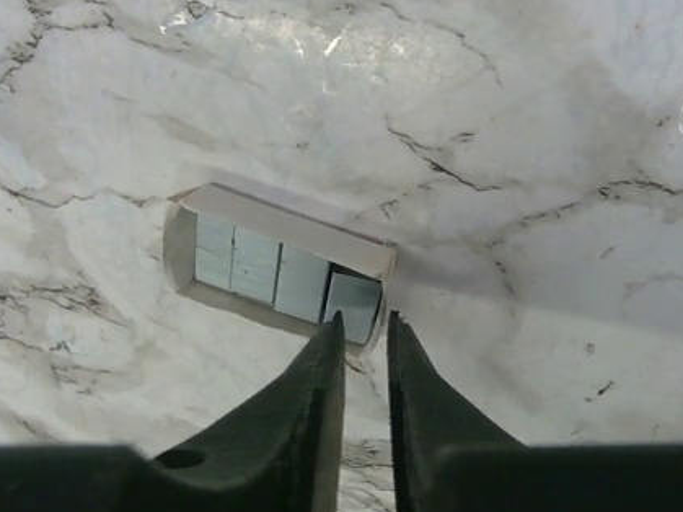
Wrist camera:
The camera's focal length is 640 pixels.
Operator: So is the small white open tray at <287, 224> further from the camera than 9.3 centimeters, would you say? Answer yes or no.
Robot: Yes
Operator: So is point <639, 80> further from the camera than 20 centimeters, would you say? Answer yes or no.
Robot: No
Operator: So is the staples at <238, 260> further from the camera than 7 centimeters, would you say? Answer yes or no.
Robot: Yes
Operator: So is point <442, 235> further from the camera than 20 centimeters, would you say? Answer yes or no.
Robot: No
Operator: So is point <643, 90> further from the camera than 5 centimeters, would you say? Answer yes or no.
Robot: Yes
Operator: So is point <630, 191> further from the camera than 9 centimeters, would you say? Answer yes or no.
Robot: Yes
